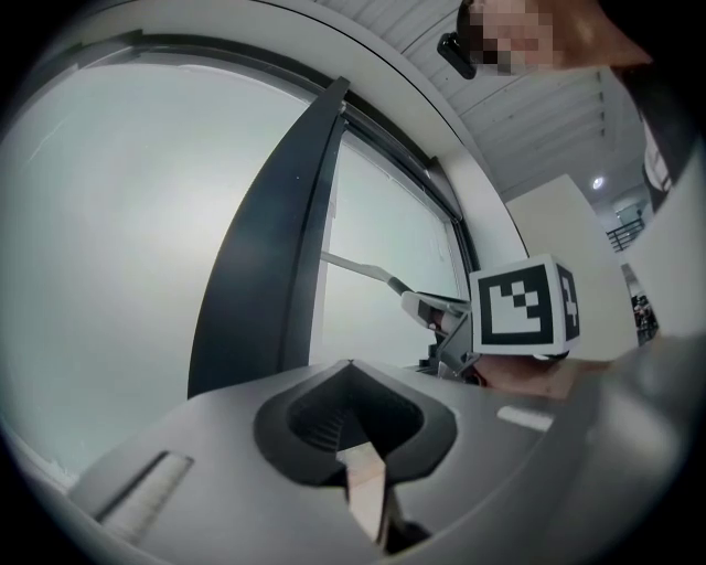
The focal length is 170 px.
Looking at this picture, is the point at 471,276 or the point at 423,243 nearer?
the point at 471,276

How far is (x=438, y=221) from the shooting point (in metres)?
0.841

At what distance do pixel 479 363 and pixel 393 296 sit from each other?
0.308 meters

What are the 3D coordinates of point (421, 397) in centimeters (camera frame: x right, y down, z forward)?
(2.9, 4.9, 5.9)

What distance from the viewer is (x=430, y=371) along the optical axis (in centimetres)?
36.5

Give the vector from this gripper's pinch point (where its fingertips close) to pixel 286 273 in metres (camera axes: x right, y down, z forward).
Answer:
(-0.076, -0.063, 0.051)

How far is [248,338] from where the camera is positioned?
12.6cm

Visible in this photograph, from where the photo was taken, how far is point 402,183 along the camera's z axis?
658 mm

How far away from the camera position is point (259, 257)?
0.149 metres

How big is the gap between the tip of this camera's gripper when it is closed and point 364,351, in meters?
0.231

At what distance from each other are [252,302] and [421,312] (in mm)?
173

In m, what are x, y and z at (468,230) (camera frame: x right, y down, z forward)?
(0.652, -0.301, 0.815)

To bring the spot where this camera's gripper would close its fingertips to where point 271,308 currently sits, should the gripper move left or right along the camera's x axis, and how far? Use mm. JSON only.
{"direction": "left", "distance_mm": 84}

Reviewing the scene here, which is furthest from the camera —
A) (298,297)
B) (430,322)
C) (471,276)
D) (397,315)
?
(397,315)

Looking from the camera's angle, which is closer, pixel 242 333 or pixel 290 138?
pixel 242 333

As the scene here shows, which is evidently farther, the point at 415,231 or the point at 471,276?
the point at 415,231

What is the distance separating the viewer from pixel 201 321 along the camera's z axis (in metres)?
0.104

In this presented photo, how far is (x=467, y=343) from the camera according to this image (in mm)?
112

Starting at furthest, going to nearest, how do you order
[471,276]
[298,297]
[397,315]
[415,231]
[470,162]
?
[470,162] → [415,231] → [397,315] → [298,297] → [471,276]

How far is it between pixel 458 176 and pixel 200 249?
1403mm

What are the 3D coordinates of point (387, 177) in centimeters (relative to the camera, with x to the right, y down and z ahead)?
(14.4, -44.9, 62.7)

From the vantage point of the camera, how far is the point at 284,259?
16.4 centimetres

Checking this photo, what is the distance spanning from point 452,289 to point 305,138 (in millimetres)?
773

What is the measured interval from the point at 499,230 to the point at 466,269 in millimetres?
296

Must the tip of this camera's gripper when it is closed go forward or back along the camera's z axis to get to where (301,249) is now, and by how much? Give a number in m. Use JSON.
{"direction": "forward", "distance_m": 0.097}

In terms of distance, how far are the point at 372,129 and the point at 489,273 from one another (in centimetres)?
64.5

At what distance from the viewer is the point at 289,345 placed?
0.167 meters
